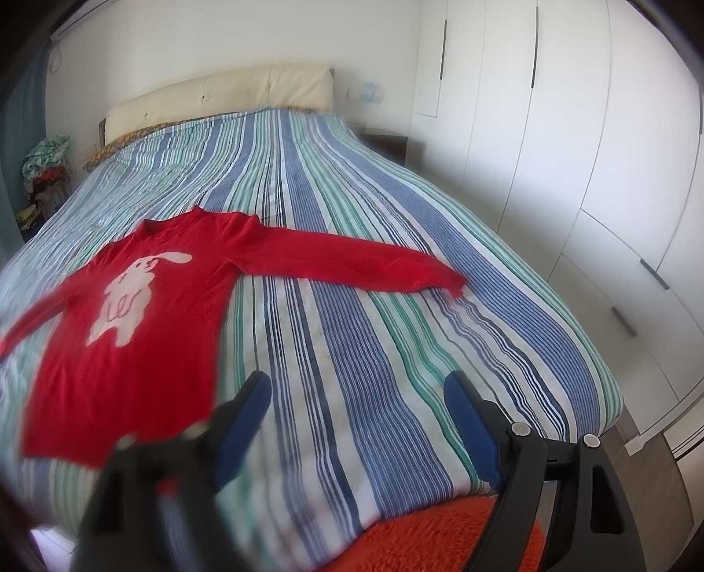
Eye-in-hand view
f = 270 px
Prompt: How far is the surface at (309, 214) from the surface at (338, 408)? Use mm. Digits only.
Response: 372

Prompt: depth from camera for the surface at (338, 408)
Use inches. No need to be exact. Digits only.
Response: 9

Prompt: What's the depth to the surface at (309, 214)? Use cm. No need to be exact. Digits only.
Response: 48

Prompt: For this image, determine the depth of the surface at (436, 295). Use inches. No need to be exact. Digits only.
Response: 13

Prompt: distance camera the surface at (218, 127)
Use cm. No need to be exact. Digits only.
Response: 114

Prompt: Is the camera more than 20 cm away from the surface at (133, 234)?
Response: Yes.

